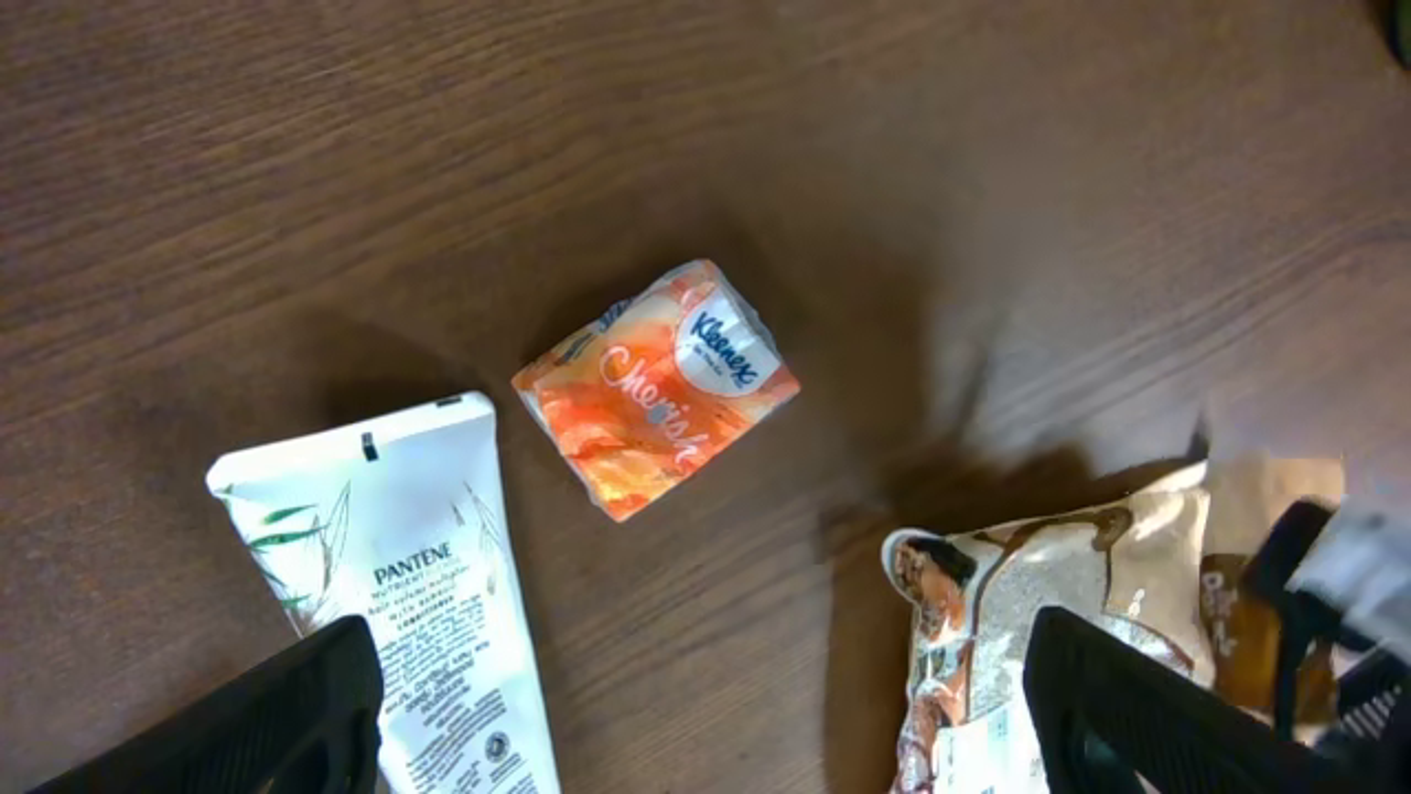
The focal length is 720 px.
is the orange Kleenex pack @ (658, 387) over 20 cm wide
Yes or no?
no

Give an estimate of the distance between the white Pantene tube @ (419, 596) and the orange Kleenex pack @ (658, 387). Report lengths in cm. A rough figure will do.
roughly 9 cm

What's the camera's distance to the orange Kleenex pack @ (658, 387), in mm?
Roughly 216 mm.

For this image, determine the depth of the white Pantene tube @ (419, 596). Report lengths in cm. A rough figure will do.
It's 19 cm away.

